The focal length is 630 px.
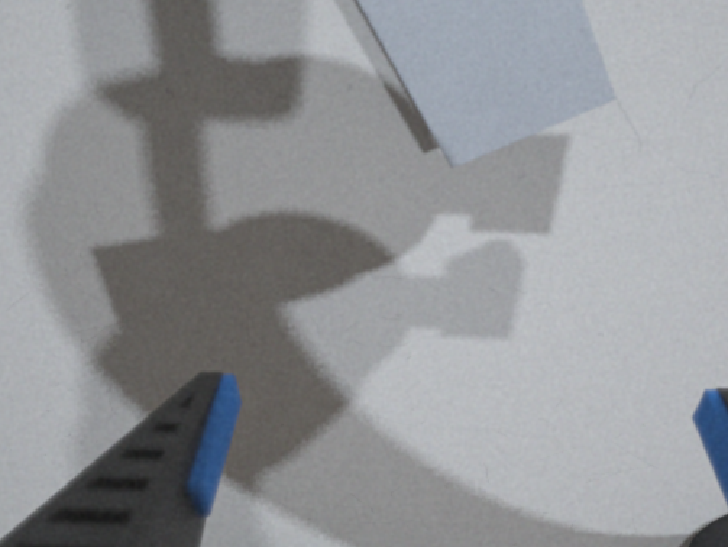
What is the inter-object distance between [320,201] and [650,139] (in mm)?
90

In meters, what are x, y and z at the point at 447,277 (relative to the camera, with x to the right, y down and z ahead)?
(0.026, 0.001, 0.194)

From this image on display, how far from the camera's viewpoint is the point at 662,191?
16.6cm

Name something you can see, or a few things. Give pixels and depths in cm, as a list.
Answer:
- block [485, 26]: 12.2 cm

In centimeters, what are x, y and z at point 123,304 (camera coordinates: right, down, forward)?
(-8.0, 1.0, 21.6)

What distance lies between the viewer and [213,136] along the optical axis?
0.17 m

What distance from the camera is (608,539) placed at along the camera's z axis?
29.2 centimetres

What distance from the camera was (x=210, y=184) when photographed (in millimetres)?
180

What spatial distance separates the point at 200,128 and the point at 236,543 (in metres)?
0.23

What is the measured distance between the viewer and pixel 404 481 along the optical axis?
10.77 inches

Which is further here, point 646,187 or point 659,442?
point 659,442

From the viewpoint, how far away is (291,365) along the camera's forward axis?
0.751ft

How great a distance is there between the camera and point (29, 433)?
27.3cm

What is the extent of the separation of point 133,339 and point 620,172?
16.9 cm

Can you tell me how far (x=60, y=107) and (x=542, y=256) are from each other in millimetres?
139

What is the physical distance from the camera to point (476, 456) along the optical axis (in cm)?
25.7
